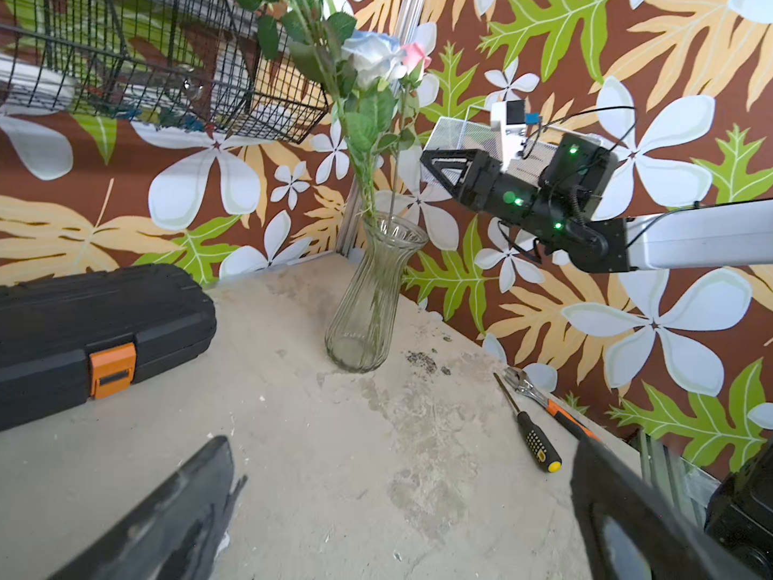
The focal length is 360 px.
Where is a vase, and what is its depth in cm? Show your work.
Pixel: (360, 328)
Opposite edges: (350, 371), (399, 217)
Size in the image = sqrt((399 - 350)^2 + (371 - 217)^2) = 162 px
True size: about 22.5 cm
Distance = focal length * true size / size in the image = 360 * 22.5 / 162 = 50.0 cm
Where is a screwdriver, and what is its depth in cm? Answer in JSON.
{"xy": [546, 457], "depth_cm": 49.8}
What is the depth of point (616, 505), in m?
0.076
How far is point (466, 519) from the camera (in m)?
0.405
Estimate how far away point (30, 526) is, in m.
0.278
